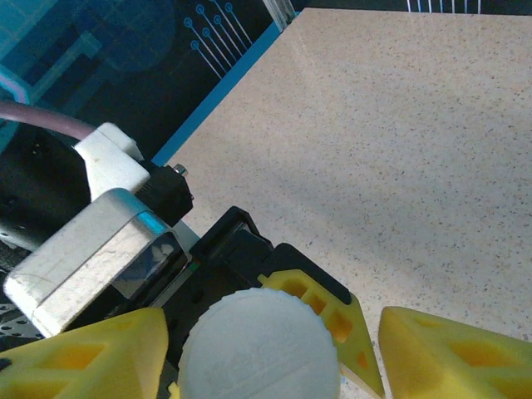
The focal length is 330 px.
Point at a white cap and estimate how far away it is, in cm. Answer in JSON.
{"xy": [259, 345], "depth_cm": 8.0}
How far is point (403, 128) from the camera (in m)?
0.426
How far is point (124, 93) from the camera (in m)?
0.640
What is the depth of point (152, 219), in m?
0.096
